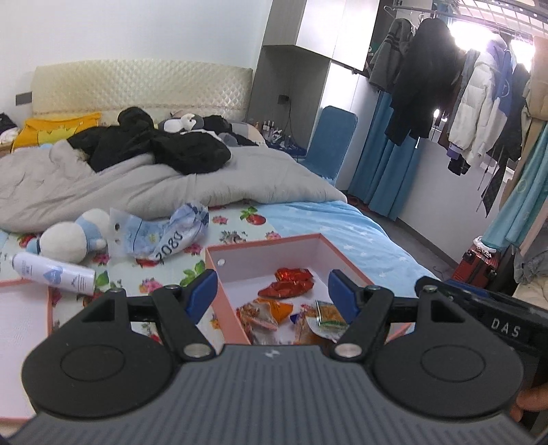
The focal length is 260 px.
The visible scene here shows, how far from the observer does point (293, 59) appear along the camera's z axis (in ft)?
6.428

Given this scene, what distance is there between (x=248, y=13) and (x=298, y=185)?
1.693 meters

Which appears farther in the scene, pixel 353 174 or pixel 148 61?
pixel 353 174

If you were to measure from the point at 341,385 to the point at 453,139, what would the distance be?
1.296 metres

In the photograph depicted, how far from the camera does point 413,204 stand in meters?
2.206

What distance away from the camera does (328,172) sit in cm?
193.2

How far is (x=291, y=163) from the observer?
49.43 inches

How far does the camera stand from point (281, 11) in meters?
1.546

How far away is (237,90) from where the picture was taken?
1926mm

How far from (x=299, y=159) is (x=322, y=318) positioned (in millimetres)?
1725

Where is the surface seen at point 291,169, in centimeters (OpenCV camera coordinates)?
(8.3, -20.6, 115.9)

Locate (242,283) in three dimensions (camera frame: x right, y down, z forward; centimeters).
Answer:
(-7.4, 17.0, 60.6)

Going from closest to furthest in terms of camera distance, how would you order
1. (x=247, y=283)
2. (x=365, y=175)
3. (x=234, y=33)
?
(x=247, y=283)
(x=234, y=33)
(x=365, y=175)

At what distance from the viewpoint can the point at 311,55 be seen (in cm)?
174.3

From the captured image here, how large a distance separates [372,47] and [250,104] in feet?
4.063

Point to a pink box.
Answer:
(233,310)

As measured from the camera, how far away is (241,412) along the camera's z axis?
0.039 m

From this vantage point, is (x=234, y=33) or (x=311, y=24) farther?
(x=234, y=33)
